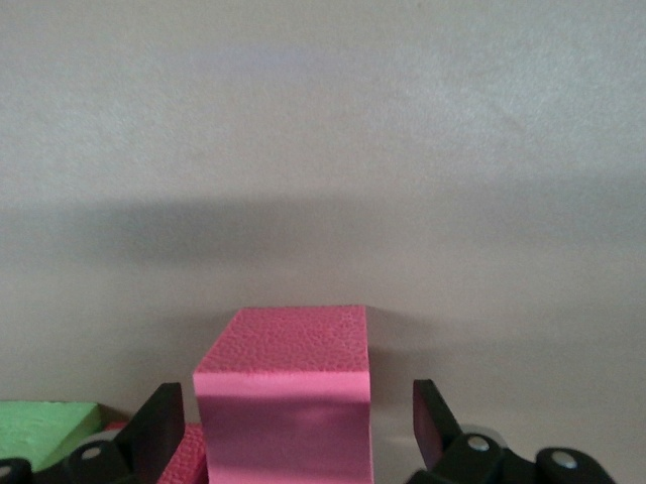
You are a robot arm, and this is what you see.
### So how far away from us is point (360, 153) in this picture?
It's roughly 17.0 centimeters from the lens.

### So how far away from us is point (220, 354) in this picture?
It's roughly 14.3 centimeters from the lens.

### So how far away from us is point (530, 41) in this picture?
It's roughly 15.7 centimeters from the lens.

### So how far away from us is point (530, 372) in this picture?
It's roughly 18.5 centimeters from the lens.

### So how far away from us is point (529, 277) in this picture?
It's roughly 17.6 centimeters from the lens.

### So how far away from us is point (37, 271) in this picture?
It's roughly 19.1 centimeters from the lens.

### Tell me the distance from the camera to point (578, 222).
Its depth is about 17.0 centimeters.

### Let me check the distance from point (578, 222) to point (220, 354).
Best guess: 16.0 centimeters.

